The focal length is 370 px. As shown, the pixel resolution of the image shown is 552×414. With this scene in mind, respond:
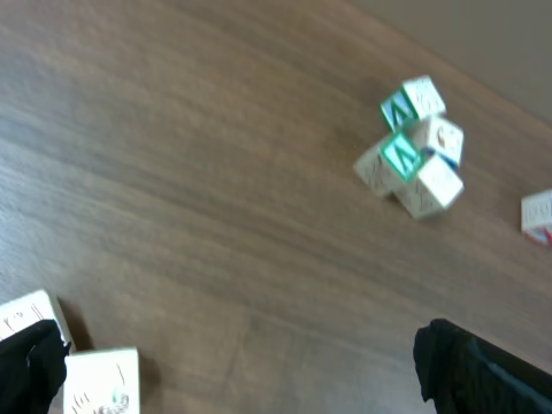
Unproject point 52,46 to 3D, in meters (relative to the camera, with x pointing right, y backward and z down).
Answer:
(-0.137, -0.217, -0.098)

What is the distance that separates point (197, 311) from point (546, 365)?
262 mm

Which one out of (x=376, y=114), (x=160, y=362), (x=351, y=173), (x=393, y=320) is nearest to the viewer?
(x=160, y=362)

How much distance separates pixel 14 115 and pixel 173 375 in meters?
0.167

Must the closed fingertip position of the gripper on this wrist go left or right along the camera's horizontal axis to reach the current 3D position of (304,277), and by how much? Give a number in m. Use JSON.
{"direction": "right", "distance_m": 0.026}

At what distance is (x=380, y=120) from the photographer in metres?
0.299

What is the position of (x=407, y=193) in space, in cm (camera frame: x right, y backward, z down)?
(9.2, -27.1, -0.9)

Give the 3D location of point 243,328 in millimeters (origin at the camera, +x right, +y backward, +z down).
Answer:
(-19, -210, 69)

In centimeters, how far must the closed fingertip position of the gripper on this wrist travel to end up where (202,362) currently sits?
11.7

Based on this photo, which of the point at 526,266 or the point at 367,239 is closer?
the point at 367,239

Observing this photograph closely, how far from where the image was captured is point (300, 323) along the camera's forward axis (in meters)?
0.224

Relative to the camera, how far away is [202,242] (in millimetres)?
216

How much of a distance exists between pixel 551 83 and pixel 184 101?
325 mm

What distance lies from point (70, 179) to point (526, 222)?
34.0 cm

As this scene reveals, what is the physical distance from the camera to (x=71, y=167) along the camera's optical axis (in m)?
0.200

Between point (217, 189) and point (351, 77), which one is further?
point (351, 77)

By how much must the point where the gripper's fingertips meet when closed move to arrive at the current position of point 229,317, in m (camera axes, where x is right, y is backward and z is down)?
(-0.018, -0.114, 0.029)

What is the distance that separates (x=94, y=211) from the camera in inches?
7.80

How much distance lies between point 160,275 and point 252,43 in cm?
18.1

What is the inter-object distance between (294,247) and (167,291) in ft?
0.272

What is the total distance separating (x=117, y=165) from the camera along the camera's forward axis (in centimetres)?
21.1

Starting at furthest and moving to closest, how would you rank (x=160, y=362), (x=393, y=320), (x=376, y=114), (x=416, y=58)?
(x=416, y=58) > (x=376, y=114) > (x=393, y=320) > (x=160, y=362)

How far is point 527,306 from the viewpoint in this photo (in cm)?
29.8

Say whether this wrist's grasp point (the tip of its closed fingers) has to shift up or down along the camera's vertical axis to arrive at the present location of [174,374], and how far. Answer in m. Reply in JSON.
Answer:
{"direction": "down", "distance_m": 0.053}

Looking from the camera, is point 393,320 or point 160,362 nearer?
point 160,362

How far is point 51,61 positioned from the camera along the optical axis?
0.701 ft

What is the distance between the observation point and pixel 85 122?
0.211 metres
